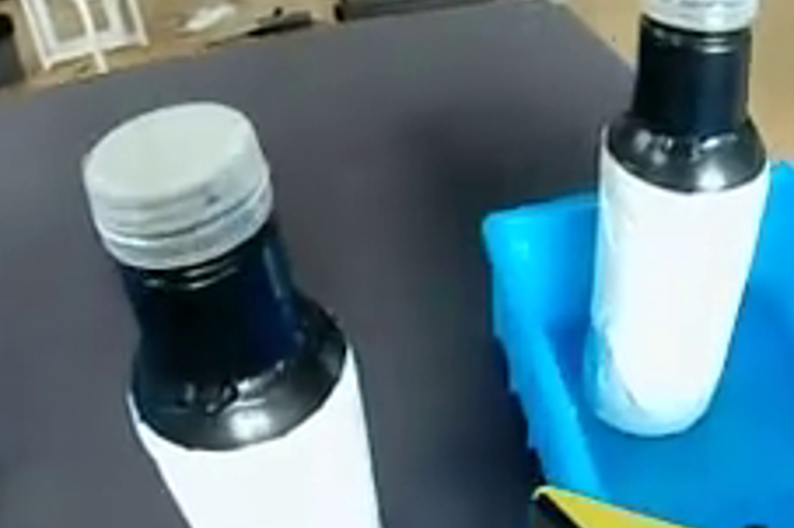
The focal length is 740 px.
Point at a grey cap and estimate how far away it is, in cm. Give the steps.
Position in the image: (180, 176)
Edges: (92, 215), (265, 158)
Size in the image = sqrt((265 - 92)^2 + (215 - 158)^2) = 182 px
Actual size: about 3.9 cm
Distance from the camera = focal length * actual size / size in the image = 740 * 3.9 / 182 = 15.9 cm
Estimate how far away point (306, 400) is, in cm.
18.1
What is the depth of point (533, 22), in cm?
64.5
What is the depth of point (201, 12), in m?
3.018
